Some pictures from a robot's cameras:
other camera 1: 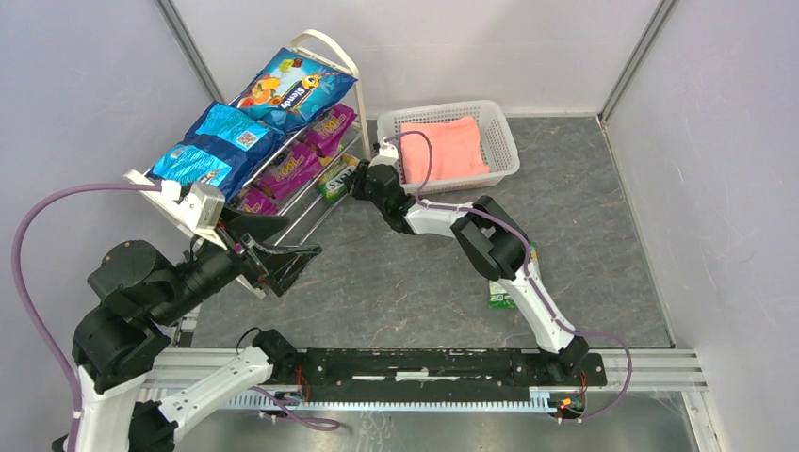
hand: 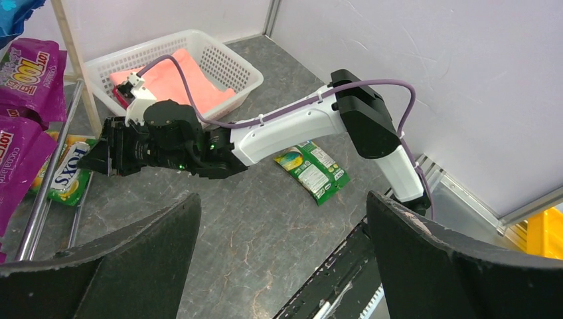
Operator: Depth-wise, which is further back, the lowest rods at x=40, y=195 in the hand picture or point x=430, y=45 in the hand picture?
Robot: Point x=430, y=45 in the hand picture sits farther back.
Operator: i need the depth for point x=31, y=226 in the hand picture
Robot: It's 31.5 cm away.
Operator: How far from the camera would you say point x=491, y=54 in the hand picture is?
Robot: Roughly 68.1 cm.
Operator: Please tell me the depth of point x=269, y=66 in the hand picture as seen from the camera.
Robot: Estimated at 96.7 cm.
